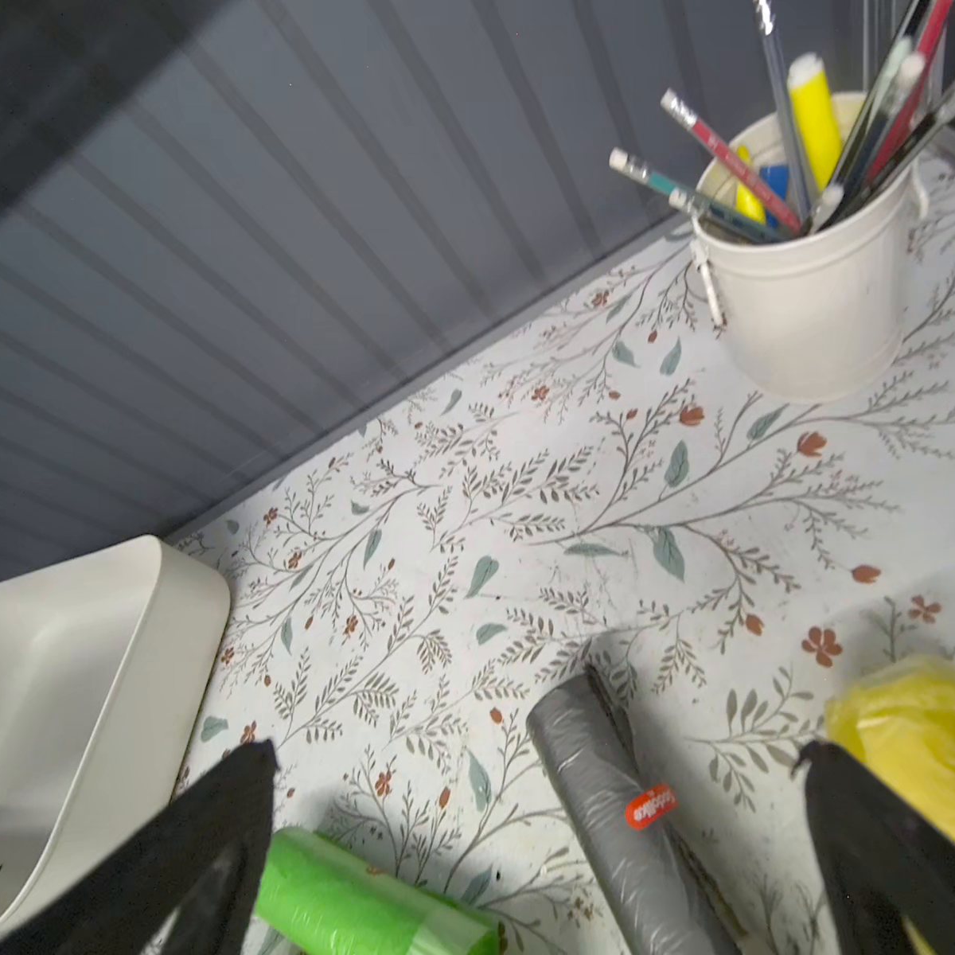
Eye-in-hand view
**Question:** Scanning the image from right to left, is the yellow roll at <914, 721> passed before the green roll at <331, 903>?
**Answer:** yes

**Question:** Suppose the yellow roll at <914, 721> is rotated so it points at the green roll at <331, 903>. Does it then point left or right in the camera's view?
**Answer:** left

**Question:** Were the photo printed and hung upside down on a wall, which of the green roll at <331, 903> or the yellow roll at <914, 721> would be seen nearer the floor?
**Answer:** the yellow roll

